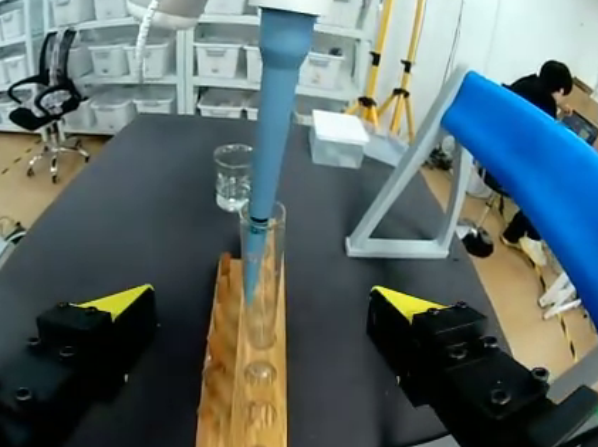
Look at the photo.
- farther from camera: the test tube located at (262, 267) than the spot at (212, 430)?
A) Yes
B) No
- B) No
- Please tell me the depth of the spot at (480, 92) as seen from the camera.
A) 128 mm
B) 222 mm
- B) 222 mm
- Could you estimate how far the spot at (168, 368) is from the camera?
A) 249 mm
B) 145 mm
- A) 249 mm
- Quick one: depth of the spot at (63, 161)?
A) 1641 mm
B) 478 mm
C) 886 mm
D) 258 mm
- A) 1641 mm
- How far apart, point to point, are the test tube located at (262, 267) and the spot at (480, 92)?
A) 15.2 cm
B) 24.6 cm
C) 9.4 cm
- B) 24.6 cm
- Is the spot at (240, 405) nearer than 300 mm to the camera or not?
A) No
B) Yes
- B) Yes
